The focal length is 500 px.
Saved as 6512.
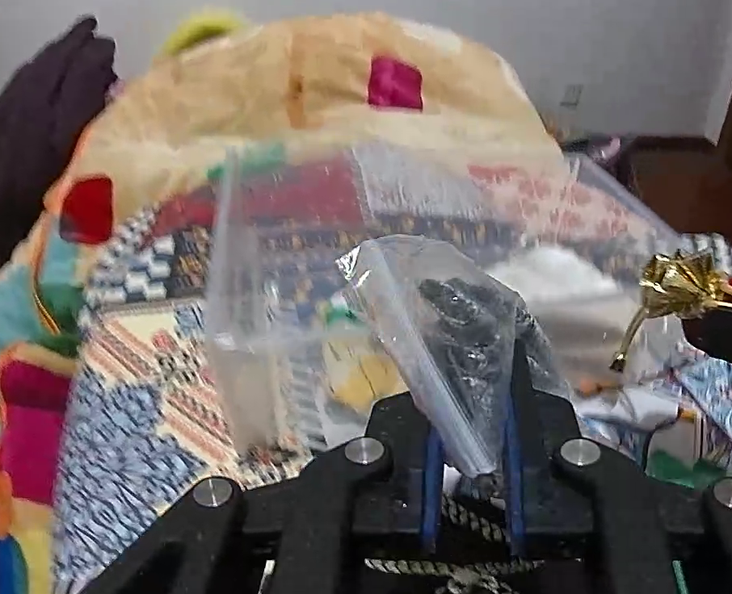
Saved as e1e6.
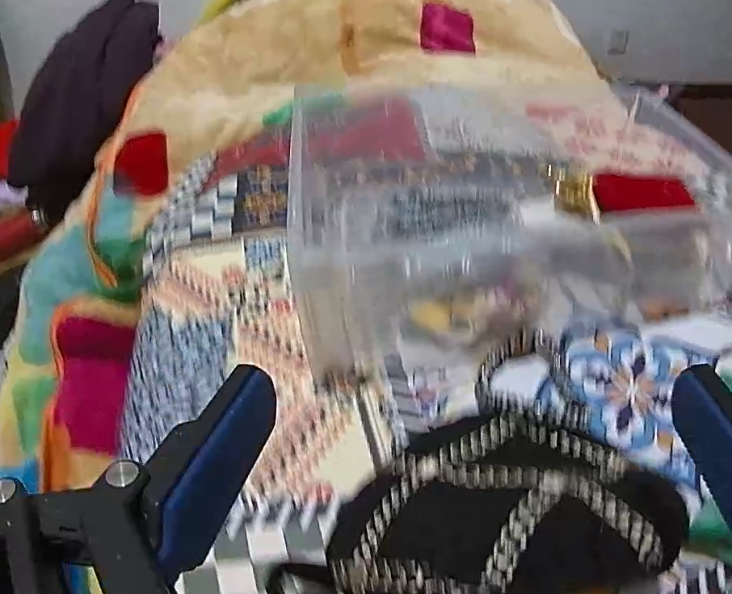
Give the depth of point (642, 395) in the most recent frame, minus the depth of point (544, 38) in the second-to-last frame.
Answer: -1.275 metres.
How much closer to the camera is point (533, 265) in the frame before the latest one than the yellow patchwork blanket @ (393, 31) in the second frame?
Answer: 0.334 metres.
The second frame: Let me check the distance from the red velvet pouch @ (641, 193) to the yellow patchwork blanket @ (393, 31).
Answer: 0.508 metres.
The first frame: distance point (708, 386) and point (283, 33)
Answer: 0.710 metres.
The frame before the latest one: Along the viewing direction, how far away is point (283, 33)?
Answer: 0.672 metres.
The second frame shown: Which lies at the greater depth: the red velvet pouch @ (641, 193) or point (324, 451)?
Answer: The red velvet pouch @ (641, 193).
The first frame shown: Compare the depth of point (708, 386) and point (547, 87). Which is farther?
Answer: Point (547, 87).
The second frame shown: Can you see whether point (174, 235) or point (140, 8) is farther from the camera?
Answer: Point (140, 8).
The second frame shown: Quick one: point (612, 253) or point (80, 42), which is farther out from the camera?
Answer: Point (80, 42).
